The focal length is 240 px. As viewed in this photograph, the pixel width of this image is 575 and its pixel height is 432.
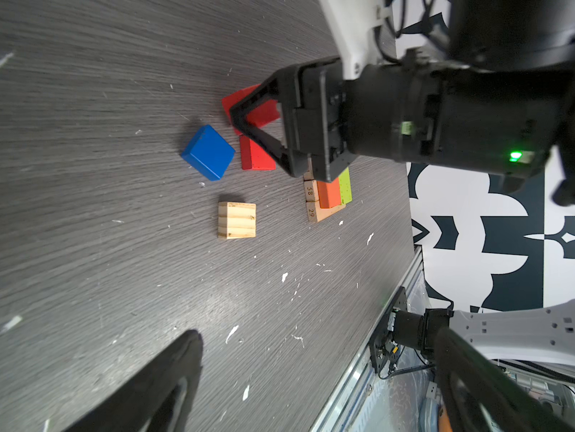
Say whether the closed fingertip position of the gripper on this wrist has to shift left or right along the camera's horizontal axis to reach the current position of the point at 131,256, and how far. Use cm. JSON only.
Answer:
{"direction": "left", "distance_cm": 11.1}

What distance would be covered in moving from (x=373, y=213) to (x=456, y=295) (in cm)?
46.8

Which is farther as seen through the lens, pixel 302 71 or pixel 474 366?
pixel 302 71

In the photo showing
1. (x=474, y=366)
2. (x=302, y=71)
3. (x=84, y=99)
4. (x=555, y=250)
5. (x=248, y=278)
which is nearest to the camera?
(x=474, y=366)

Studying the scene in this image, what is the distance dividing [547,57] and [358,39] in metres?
0.087

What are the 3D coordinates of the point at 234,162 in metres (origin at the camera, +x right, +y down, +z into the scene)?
(-0.048, -0.047, 0.229)

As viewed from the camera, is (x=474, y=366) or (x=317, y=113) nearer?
(x=474, y=366)

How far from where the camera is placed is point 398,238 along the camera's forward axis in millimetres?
569

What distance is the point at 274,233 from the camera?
0.871 feet

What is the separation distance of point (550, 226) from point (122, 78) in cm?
81.1

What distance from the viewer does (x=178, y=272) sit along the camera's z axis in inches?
7.59

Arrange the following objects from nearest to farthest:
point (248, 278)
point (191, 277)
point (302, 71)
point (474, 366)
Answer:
point (474, 366)
point (302, 71)
point (191, 277)
point (248, 278)

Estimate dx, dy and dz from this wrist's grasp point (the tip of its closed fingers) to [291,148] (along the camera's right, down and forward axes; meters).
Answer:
(-0.007, -0.089, 0.062)

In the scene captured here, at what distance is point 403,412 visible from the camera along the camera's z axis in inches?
21.87

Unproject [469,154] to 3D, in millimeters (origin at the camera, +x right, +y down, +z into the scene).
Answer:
(101, -32, 120)

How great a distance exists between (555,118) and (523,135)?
0.041ft

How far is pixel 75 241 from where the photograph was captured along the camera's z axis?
0.153m

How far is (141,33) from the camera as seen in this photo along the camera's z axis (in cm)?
17.3

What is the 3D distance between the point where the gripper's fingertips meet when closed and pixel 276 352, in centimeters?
19.5

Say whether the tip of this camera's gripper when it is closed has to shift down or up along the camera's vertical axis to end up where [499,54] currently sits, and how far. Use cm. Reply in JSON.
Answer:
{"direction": "up", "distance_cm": 10.6}

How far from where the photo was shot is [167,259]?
0.188m

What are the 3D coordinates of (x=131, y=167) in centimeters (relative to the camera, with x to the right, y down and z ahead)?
(-10.1, -3.0, 17.0)

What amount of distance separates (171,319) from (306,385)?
0.201m

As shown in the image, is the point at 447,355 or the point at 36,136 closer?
the point at 447,355

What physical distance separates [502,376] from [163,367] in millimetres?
99

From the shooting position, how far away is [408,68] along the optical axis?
0.394ft

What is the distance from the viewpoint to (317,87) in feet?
0.418
